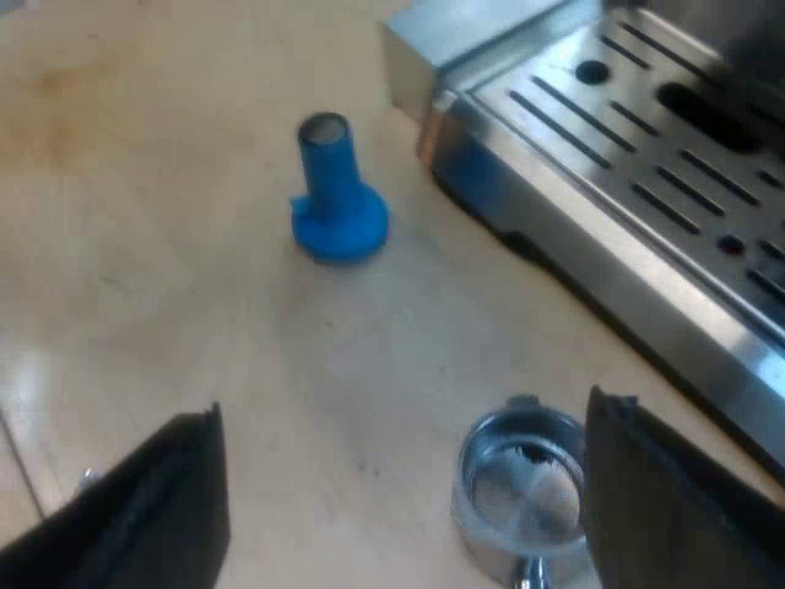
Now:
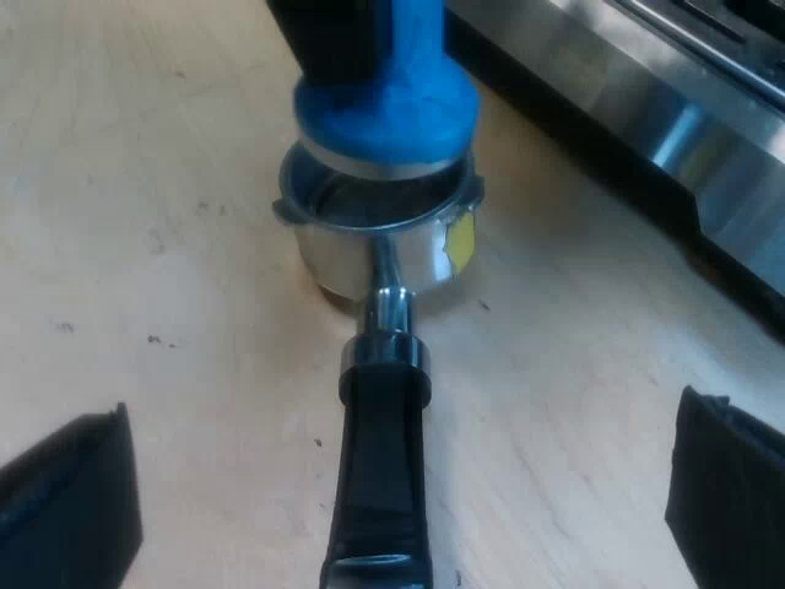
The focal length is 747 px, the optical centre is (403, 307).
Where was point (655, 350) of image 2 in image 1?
out of view
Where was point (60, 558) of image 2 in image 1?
on the gripper
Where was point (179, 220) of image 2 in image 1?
[341, 497]
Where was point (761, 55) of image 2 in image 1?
out of view
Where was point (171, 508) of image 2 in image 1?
out of view
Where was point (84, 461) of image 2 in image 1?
on the gripper
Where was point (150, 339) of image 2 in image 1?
out of view
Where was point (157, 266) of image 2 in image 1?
[328, 548]
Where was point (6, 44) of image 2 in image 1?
[186, 321]
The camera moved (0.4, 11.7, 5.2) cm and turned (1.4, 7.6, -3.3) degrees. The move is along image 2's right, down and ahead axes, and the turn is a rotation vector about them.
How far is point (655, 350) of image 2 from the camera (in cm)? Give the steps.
Same point in image 1: out of view, so can't triangulate
Depth by eye ≈ 24.8 cm
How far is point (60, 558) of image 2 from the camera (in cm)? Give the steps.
Same point in image 1: it moves with the camera, so can't triangulate
Depth by eye ≈ 8.2 cm
